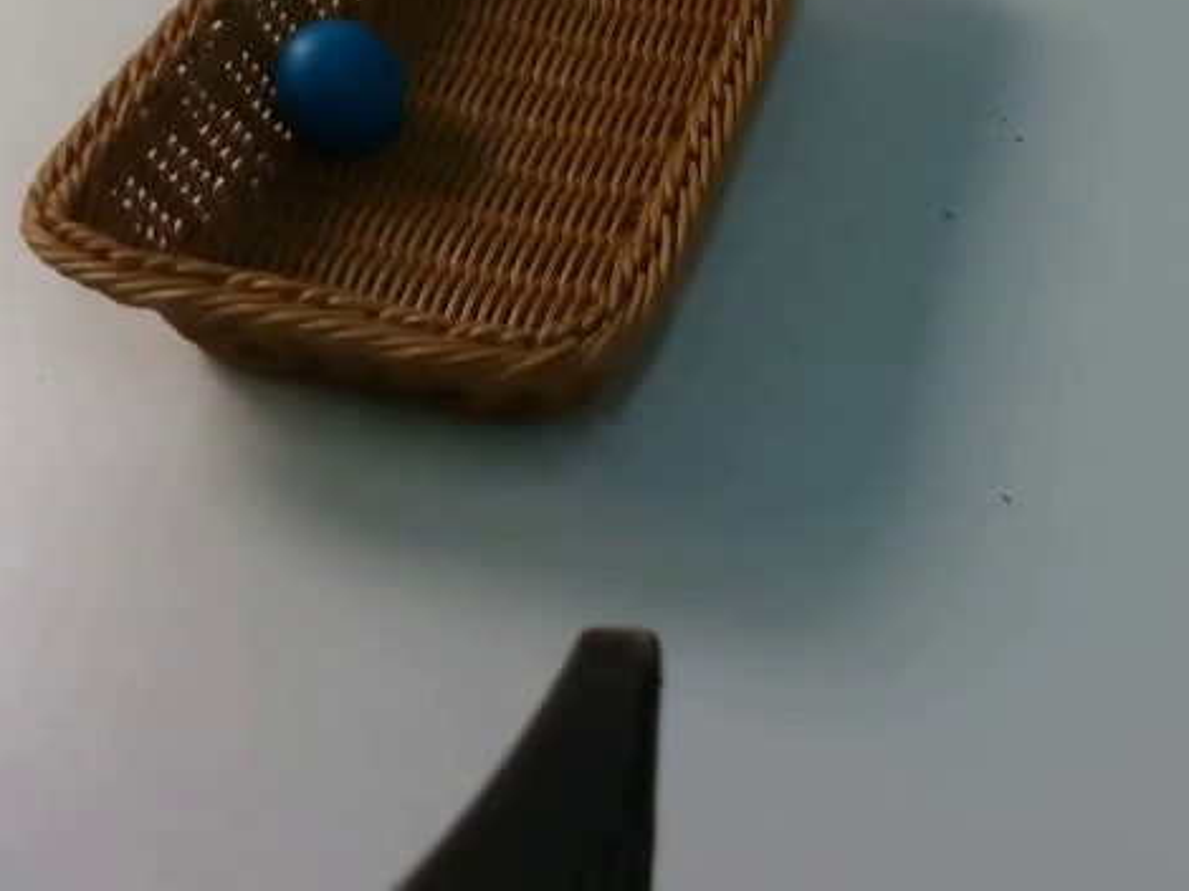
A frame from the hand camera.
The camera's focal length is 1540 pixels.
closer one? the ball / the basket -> Should be the basket.
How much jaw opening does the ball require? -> 0.04 m or so.
